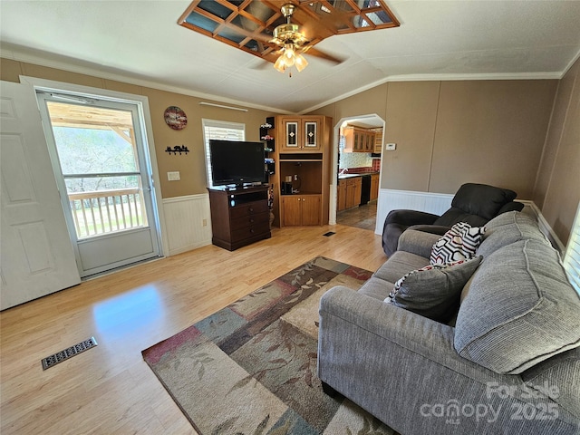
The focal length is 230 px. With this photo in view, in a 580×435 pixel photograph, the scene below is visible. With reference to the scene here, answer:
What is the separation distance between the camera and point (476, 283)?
98 cm

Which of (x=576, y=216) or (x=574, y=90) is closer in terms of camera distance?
(x=576, y=216)

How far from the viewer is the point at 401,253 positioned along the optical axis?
215cm

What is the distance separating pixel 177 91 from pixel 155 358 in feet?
10.2

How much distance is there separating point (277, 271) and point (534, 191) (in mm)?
3432

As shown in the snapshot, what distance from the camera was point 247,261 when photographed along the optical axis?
3154 millimetres

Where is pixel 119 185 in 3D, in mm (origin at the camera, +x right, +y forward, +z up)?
(-2123, 2904, 400)

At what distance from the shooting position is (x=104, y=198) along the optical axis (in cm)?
281

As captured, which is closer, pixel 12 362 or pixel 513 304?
pixel 513 304

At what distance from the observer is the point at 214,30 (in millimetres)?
2035

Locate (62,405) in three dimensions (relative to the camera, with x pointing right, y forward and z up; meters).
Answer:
(-1.32, 1.35, -1.09)

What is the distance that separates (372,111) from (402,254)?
9.18 feet

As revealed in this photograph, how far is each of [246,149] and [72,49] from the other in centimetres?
208

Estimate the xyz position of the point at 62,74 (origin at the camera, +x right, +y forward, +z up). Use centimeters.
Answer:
(-224, 230, 141)

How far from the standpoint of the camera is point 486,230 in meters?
1.69

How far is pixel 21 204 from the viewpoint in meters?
2.17

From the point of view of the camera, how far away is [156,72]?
2652mm

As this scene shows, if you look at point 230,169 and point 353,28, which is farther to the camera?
point 230,169

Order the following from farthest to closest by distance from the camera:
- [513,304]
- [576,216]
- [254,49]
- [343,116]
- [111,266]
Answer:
[343,116] → [111,266] → [254,49] → [576,216] → [513,304]

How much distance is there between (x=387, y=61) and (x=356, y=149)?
11.1 feet

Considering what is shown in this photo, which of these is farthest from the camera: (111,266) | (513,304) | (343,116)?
(343,116)

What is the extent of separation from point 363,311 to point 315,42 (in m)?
2.22

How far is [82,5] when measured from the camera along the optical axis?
5.31ft
